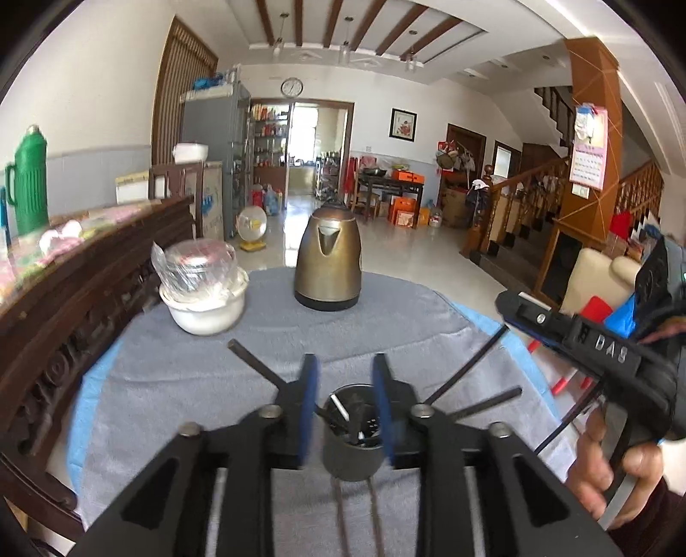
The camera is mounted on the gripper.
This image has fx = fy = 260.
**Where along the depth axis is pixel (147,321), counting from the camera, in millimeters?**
443 mm.

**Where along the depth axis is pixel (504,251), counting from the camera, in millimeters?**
2626 mm.

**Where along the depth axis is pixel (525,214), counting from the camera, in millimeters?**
2681 mm.

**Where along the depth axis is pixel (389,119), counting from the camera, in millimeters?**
3753 mm.

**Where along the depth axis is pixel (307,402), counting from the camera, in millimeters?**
91 mm.

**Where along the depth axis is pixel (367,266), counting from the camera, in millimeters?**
2379 mm.

